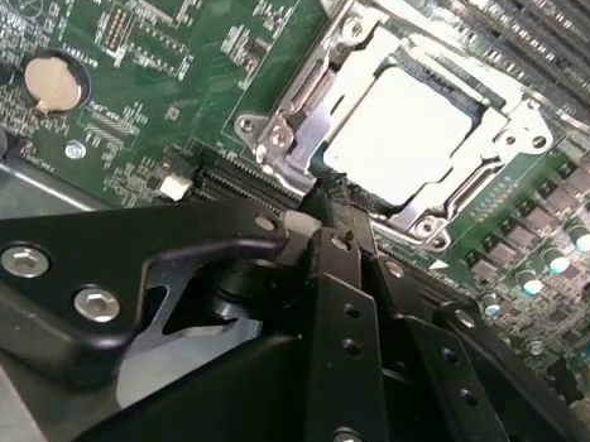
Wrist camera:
Which of these is closer to the viewer: point x=412, y=235 or the coin battery at pixel x=54, y=83? Reply in plain English.
Answer: The coin battery at pixel x=54, y=83 is nearer the lens.
Which of these is closer to the viewer: point x=75, y=263 or point x=380, y=308? Reply in plain English.
Answer: Point x=75, y=263 is nearer the lens.
Which of these is closer to the viewer: point x=49, y=217 or the cpu cover at pixel x=505, y=144? Reply in plain English.
Answer: Point x=49, y=217 is nearer the lens.
Which of these is closer to the viewer: point x=398, y=42 or point x=201, y=430? Reply in plain English.
Answer: Point x=201, y=430 is nearer the lens.
Where along the depth axis is point x=278, y=3, counting from the camera? Reply in plain English.
Answer: Approximately 16.6 centimetres.
